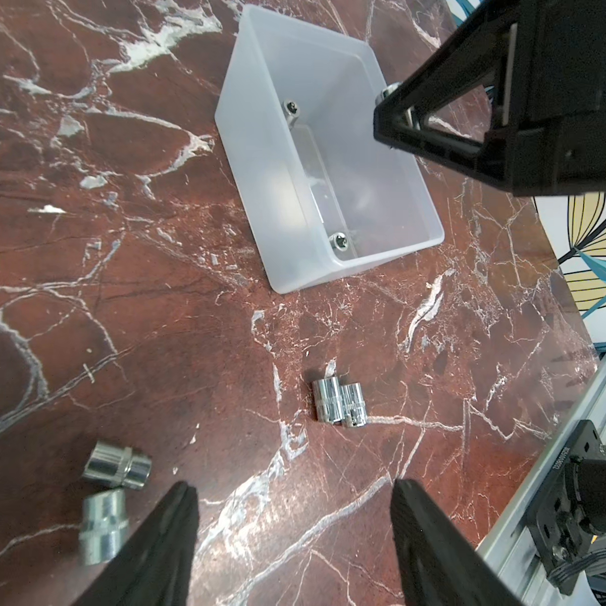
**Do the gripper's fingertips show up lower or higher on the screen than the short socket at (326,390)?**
lower

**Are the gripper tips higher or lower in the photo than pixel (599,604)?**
higher

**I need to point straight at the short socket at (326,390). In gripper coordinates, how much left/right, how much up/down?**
right: 0.021 m, then down: 0.057 m

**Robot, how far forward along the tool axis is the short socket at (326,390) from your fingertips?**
0.107 m

